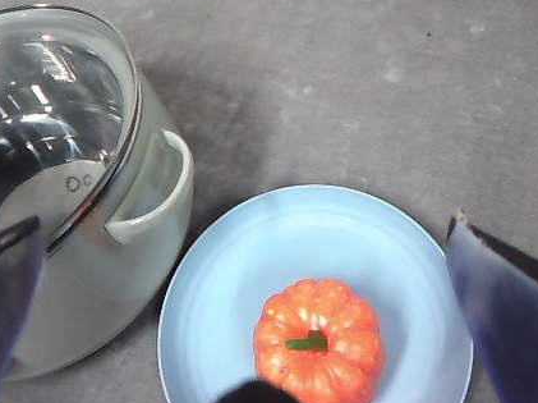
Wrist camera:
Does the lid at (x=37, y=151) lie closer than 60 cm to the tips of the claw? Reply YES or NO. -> YES
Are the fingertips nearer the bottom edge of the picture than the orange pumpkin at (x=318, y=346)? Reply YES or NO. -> NO
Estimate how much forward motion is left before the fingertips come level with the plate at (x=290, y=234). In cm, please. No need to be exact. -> 26
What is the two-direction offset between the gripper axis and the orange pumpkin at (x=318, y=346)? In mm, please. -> right by 41, then down by 165
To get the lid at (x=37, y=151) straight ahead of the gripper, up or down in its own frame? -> down
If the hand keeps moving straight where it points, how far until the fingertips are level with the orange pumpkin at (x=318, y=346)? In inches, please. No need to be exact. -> 6
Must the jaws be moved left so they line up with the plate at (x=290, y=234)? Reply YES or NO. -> NO
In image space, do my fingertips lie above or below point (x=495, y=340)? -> above
